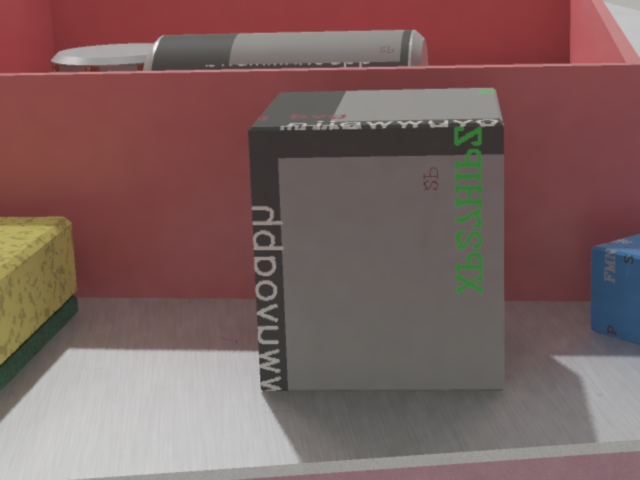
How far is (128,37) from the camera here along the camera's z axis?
1.050m

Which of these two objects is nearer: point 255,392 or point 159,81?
point 255,392

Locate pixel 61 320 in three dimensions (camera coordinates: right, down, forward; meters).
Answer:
(-0.080, 0.025, 0.427)

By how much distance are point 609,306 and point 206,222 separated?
5.25 inches

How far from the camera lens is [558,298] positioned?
17.33 inches

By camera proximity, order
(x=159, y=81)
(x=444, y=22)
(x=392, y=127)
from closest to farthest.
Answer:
(x=392, y=127), (x=159, y=81), (x=444, y=22)

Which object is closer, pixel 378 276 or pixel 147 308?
pixel 378 276

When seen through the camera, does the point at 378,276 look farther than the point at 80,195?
No

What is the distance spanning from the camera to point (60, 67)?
33.16 inches

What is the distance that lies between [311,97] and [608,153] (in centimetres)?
9.6

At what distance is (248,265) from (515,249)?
0.285ft

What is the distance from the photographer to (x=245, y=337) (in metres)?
0.416

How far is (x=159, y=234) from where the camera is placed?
454 mm

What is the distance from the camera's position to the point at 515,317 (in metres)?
0.425

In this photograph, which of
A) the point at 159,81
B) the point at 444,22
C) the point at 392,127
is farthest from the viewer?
the point at 444,22

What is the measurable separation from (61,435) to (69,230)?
10.6 centimetres

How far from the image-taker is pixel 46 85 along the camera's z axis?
0.447 meters

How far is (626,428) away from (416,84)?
0.140m

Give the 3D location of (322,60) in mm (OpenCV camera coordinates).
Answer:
(1, -77, 592)

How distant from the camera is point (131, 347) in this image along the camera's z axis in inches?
16.14

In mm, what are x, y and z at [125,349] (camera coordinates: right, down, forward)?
(-57, 32, 408)

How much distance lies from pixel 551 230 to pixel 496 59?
0.596m

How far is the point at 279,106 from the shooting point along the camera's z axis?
0.385 meters
